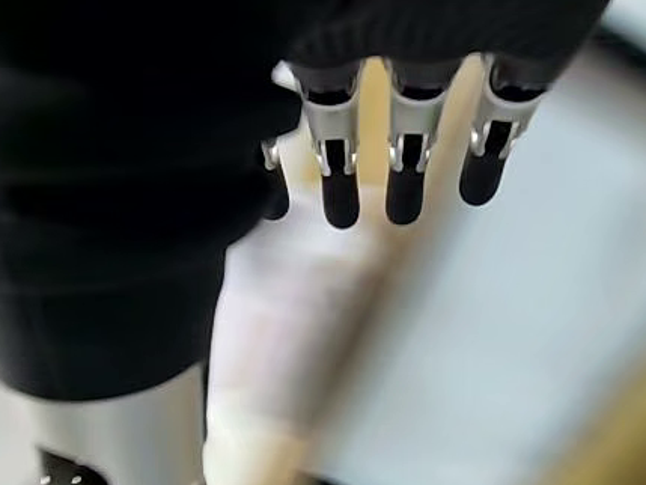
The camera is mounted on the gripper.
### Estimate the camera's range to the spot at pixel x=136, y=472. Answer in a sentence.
It's 64 millimetres away.

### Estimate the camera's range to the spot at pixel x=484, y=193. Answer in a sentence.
It's 185 millimetres away.

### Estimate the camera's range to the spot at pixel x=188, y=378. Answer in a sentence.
It's 65 millimetres away.

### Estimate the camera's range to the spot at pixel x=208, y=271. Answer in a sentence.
It's 60 millimetres away.

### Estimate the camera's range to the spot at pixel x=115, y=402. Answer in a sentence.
It's 58 millimetres away.

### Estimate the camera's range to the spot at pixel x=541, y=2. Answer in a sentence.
It's 70 millimetres away.

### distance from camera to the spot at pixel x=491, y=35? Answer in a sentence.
The camera is 74 millimetres from the spot at pixel x=491, y=35.

